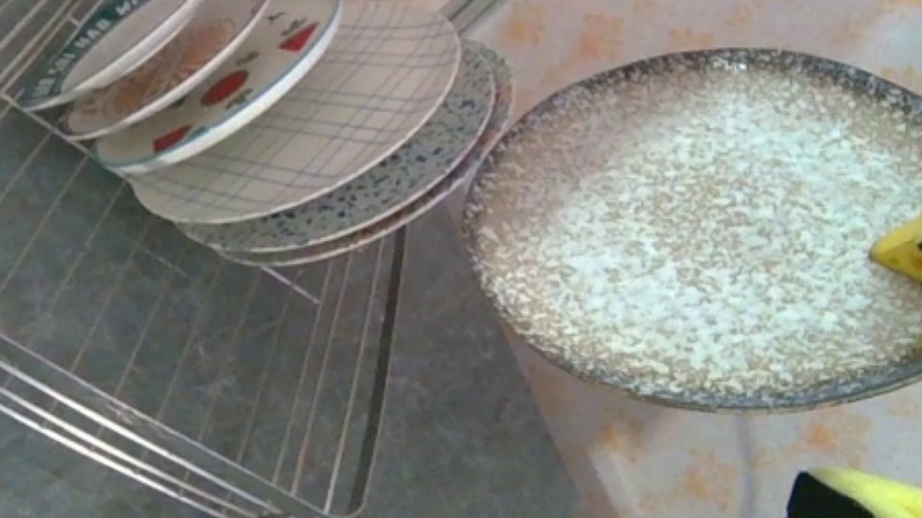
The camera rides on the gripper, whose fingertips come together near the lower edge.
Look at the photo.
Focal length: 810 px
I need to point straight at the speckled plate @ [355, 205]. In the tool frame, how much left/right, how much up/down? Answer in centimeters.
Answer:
1.9 cm to the left / 14.4 cm down
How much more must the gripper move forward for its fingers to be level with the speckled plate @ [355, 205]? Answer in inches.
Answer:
15.2 in
